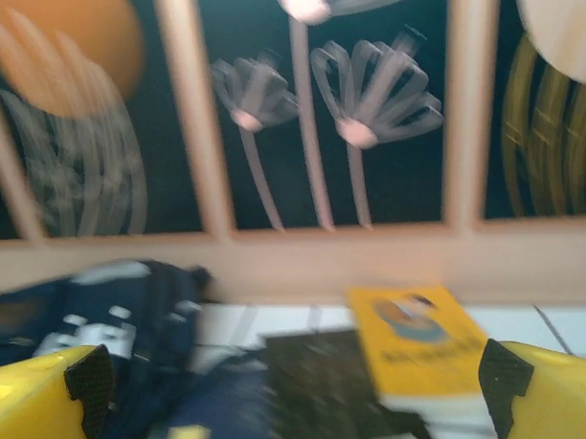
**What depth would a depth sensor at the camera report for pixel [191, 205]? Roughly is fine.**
23 in

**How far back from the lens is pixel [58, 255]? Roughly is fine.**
26 in

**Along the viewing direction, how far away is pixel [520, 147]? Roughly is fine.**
19 in

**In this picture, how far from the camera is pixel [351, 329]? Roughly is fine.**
19 in

